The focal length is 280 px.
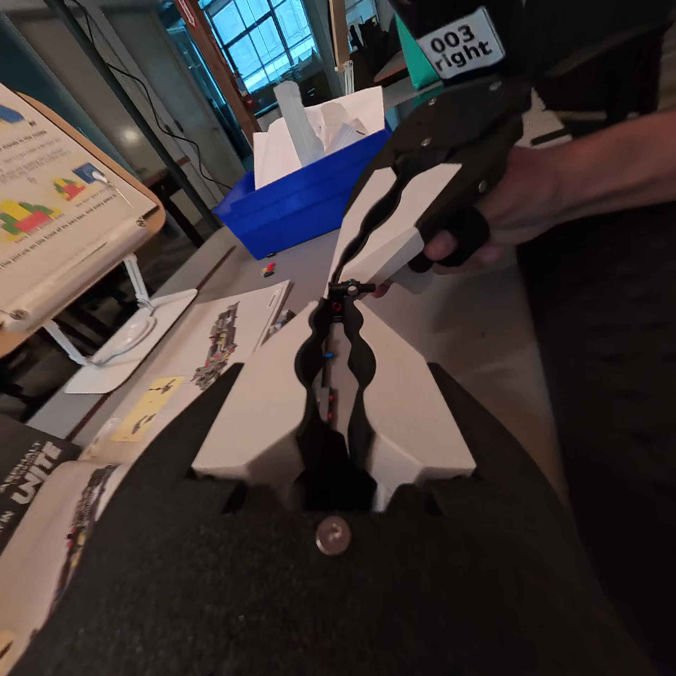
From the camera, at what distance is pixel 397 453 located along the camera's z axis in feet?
0.221

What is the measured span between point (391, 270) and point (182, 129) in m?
5.872

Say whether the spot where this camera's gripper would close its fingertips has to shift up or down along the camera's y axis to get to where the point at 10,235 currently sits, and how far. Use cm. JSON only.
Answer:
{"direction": "up", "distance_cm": 10.5}

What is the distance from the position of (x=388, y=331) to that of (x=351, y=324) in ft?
0.056

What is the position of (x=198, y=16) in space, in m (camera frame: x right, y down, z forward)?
(-1.538, -3.538, 3.116)

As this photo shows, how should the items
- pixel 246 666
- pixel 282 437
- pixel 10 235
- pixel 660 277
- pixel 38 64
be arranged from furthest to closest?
pixel 38 64
pixel 10 235
pixel 660 277
pixel 282 437
pixel 246 666

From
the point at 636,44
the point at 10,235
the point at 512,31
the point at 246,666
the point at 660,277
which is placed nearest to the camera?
the point at 246,666

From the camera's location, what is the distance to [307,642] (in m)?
0.039

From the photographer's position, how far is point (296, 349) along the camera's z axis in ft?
0.332

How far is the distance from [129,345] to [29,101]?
1.156 feet

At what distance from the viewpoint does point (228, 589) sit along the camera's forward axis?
43mm

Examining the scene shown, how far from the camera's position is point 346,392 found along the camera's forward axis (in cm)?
23.2

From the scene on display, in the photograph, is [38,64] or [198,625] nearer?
[198,625]

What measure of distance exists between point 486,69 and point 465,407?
0.189 metres

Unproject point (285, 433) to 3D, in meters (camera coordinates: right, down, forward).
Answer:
(-0.013, 0.024, 0.071)

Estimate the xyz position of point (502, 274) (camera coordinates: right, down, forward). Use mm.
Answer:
(145, -56, 250)

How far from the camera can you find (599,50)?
595 millimetres

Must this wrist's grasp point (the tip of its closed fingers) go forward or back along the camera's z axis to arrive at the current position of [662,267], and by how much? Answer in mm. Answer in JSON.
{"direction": "forward", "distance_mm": 21}

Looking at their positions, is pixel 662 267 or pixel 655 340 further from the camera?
pixel 662 267

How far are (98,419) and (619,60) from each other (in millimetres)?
1211

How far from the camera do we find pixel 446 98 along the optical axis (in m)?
0.171

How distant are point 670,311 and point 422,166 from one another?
0.522 feet

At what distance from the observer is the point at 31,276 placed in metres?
0.330

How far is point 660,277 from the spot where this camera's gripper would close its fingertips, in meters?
0.194

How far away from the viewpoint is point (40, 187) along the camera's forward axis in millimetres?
364

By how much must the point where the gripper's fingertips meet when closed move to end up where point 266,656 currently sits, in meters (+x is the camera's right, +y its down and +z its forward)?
(-0.010, 0.057, -0.115)

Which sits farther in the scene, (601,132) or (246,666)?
(601,132)
